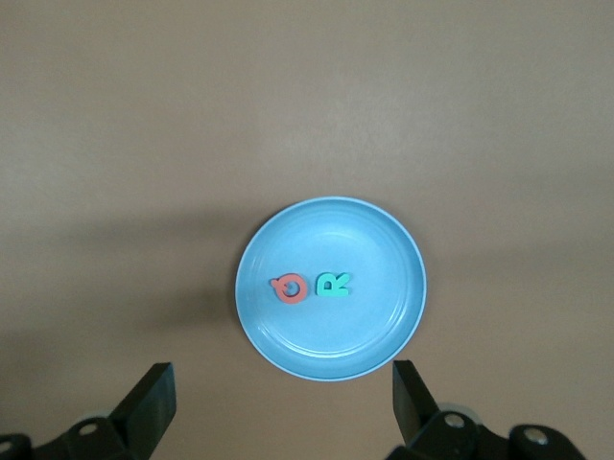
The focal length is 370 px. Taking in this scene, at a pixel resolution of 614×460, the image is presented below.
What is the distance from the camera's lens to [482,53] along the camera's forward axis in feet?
1.240

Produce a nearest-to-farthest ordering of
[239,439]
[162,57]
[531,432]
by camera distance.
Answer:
[531,432]
[162,57]
[239,439]

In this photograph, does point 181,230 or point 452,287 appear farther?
point 452,287

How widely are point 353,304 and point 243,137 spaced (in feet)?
0.691

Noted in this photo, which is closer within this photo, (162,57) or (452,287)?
(162,57)

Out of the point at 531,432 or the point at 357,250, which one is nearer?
the point at 531,432

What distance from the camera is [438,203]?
1.307 feet

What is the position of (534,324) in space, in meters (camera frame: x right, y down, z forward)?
(0.262, 0.108, 0.426)

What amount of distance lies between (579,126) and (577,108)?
20mm

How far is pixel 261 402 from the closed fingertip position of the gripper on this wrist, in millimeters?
296

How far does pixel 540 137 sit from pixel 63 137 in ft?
1.619

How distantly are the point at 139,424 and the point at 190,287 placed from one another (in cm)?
28.9

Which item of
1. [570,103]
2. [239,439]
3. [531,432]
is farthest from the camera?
[239,439]

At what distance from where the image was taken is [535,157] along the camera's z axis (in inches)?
15.62

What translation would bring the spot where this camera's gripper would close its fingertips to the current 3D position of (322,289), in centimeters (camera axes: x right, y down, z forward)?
(2.5, 0.2, 22.9)

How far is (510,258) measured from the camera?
412 millimetres

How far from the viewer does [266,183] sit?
0.385 m

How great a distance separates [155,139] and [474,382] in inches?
17.57

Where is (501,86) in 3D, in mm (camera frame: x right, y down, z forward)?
(200, -151, 384)

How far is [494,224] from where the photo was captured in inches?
15.96

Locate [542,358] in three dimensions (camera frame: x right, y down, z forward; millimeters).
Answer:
(275, 150, 434)

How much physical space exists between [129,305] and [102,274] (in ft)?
0.140

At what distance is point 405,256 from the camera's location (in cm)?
39.0

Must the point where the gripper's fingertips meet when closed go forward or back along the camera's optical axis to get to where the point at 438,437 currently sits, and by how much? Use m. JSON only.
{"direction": "back", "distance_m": 0.066}

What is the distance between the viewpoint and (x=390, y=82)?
37.7 centimetres

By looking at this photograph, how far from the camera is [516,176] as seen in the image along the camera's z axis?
0.399 meters

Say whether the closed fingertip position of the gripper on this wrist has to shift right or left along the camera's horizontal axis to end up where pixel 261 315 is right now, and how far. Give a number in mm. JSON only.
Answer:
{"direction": "left", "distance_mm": 40}
